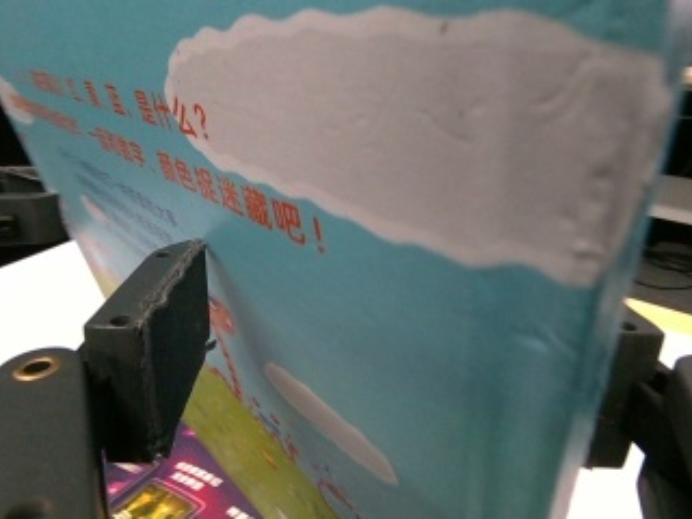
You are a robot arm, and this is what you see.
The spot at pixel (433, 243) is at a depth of 6.6 cm.
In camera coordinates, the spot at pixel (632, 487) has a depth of 29.5 cm.
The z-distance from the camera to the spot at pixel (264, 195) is 9.1 cm.
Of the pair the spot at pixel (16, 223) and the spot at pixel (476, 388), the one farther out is the spot at pixel (16, 223).
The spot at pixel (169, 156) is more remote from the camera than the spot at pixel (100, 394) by 4.5 cm.
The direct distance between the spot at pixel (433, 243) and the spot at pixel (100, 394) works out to 5.4 cm.
